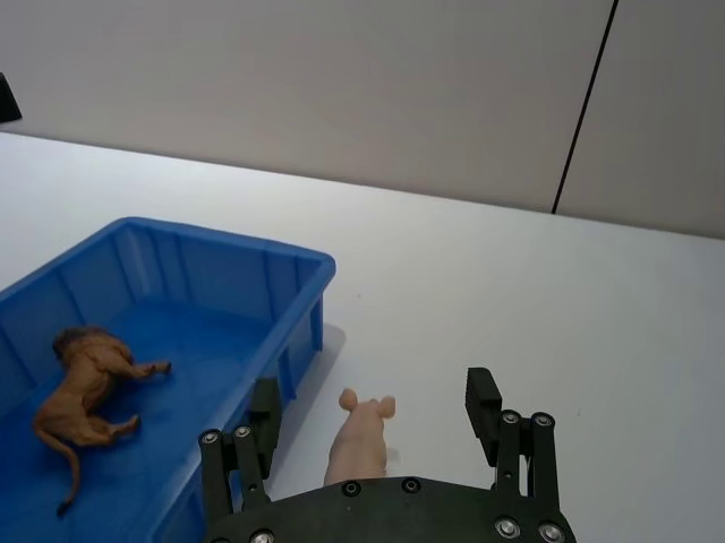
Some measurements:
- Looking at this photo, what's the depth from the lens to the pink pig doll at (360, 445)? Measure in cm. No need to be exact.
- 22 centimetres
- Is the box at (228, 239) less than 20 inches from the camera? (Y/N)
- Y
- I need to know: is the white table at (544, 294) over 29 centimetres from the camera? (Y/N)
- Y
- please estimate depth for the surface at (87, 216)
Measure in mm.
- 491 millimetres
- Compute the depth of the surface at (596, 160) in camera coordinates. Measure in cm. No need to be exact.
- 48 centimetres
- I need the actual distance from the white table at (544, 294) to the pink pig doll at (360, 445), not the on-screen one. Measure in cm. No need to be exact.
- 25 centimetres
